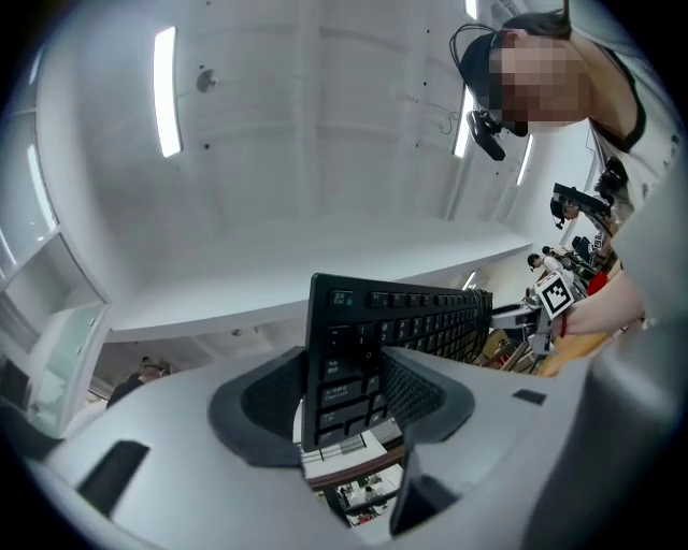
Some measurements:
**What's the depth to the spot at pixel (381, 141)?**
approximately 1.98 m

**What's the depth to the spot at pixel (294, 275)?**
approximately 1.79 m

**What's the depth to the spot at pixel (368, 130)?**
approximately 1.86 m

